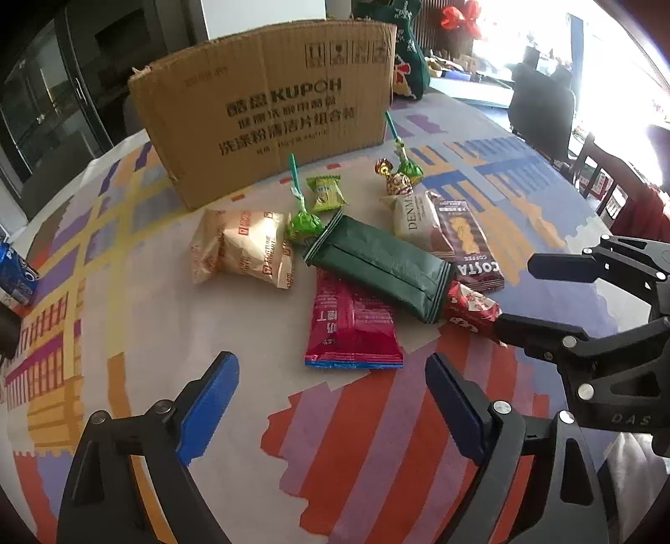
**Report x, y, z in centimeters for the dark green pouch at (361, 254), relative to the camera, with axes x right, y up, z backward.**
[1.8, 1.8, -15.3]

